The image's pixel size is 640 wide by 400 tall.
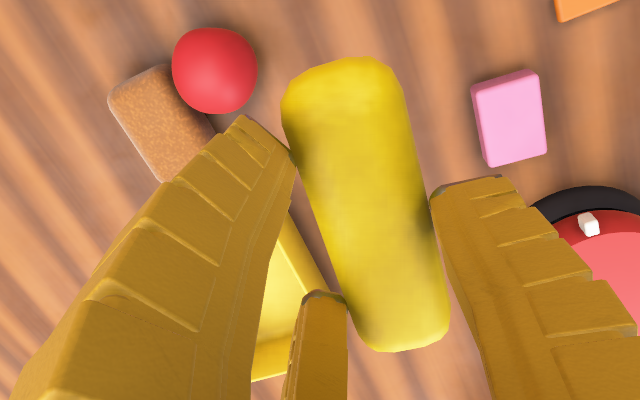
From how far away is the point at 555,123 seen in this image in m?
0.289

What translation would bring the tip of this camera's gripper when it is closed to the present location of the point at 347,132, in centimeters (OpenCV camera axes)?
(-0.1, -2.8, -2.1)

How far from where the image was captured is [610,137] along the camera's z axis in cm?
29.2

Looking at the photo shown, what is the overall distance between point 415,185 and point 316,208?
0.028 meters

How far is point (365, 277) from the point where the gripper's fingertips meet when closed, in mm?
13

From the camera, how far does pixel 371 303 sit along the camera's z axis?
0.140 meters

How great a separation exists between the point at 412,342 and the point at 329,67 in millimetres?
90

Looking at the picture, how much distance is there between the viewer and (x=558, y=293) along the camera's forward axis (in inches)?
3.22

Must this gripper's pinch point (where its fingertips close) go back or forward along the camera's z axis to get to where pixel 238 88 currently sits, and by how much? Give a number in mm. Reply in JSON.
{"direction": "forward", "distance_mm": 112}

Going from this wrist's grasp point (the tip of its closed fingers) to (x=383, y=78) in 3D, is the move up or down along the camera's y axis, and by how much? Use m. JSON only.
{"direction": "up", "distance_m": 0.041}

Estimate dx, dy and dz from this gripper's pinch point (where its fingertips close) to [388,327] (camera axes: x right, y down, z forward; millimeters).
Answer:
(13, 30, 9)

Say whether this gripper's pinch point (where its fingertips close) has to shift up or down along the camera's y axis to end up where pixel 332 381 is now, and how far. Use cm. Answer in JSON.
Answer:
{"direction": "down", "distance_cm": 3.7}

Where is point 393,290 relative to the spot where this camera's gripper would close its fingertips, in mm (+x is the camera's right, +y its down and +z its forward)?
(14, 16, 2)

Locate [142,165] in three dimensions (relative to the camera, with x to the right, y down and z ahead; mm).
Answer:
(-124, -24, 320)

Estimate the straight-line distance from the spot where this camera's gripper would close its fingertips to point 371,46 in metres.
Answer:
0.173

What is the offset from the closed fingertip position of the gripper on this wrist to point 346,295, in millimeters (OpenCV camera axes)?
(0, 20, 10)

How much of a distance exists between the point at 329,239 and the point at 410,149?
0.035 m

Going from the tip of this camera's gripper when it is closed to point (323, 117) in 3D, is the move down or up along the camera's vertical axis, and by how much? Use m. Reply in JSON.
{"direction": "up", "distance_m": 0.031}

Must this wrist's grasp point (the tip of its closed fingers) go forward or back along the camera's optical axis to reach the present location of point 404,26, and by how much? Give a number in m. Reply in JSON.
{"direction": "forward", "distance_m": 0.131}

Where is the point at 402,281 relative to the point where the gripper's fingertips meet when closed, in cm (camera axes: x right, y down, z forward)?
(1.6, 1.3, 0.0)
